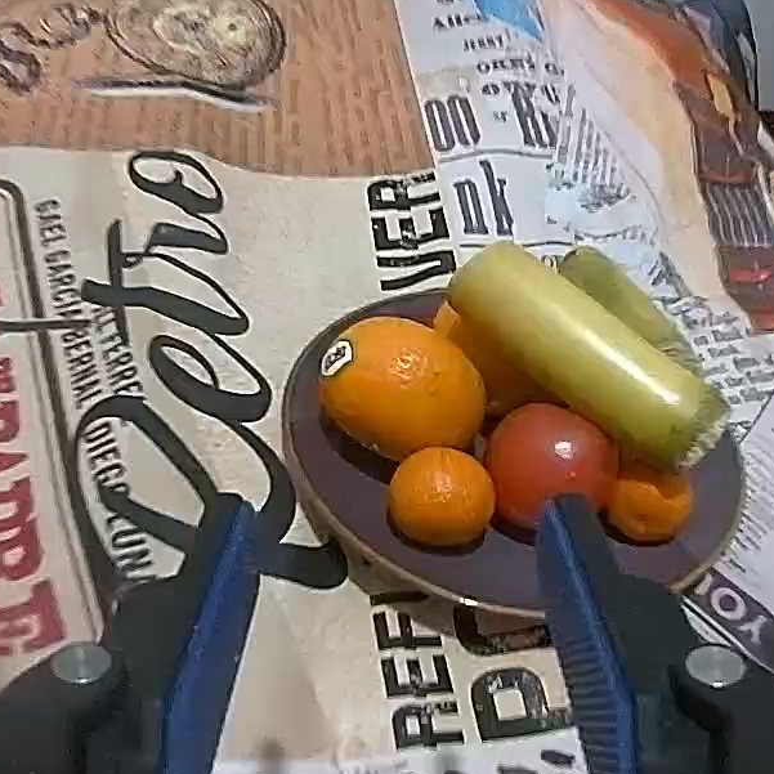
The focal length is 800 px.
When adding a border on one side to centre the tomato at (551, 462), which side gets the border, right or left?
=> right
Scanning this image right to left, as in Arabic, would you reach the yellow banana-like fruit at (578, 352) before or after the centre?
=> before
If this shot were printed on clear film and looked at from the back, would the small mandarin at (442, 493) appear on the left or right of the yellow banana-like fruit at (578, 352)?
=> right
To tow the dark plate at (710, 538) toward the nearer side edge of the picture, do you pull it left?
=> no
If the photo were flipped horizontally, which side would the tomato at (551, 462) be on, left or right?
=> left
